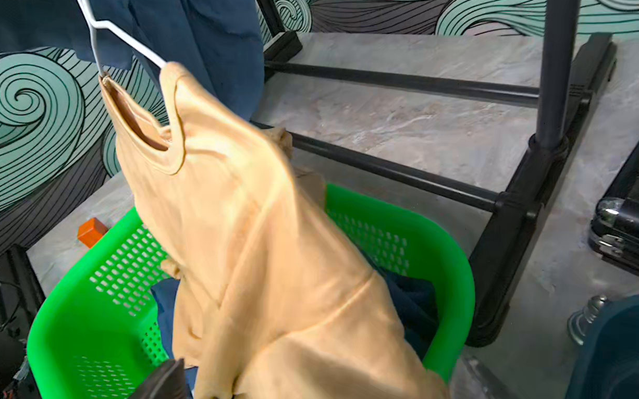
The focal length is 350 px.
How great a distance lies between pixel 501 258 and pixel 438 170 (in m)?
0.154

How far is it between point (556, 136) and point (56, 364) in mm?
497

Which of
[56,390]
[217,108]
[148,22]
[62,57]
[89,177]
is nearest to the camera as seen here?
[217,108]

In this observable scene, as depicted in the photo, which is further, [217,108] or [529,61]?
[529,61]

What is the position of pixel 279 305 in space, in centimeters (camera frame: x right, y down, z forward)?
(-1.7, 4.1, 15.0)

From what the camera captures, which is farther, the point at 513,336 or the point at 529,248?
the point at 529,248

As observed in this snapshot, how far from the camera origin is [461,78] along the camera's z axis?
52.2cm

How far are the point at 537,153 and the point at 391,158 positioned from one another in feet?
0.557

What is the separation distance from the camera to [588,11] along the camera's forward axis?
1.594ft

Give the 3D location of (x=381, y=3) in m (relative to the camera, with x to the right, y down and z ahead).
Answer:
(0.123, -0.368, 0.686)

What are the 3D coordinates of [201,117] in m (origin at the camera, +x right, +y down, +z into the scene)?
(-0.053, -0.035, 0.156)

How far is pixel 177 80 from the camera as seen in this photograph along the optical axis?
154 mm

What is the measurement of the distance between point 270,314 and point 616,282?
0.297m

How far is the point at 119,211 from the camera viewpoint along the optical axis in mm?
623

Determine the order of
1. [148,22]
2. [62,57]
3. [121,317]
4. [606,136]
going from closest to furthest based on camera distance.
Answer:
[606,136], [121,317], [148,22], [62,57]

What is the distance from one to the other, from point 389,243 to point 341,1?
2.044 ft

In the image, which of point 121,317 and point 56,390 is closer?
point 56,390

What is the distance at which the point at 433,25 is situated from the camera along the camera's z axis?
645mm

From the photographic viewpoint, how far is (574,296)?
298 mm

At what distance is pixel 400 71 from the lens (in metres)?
0.590

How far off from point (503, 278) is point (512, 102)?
0.802 feet

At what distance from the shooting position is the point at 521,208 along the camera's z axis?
1.045ft

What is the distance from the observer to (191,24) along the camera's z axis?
523 mm
